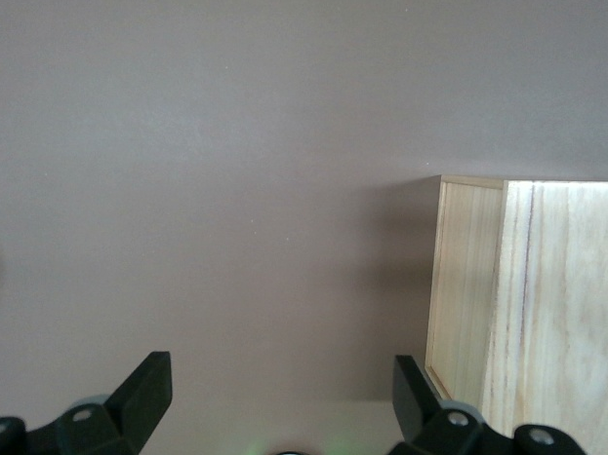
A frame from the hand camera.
Along the optical axis, what's the offset from the surface at (580, 286) to the surface at (86, 90)? -> 17.4 centimetres
From the camera, how far is the surface at (1, 127)? -> 61.1 centimetres
Quick check: how far is the surface at (1, 127) from the surface at (533, 32)? -> 85.5 centimetres
What's the range from the camera to the surface at (78, 132)? -> 61.2 centimetres
Quick sanity check: the surface at (433, 261) more than 100 centimetres out from the camera? Return a boolean. -> false
The surface at (580, 286) from the surface at (433, 261), distance? -> 23.4 centimetres
Let me know the depth of the surface at (533, 32). -> 58.4 centimetres
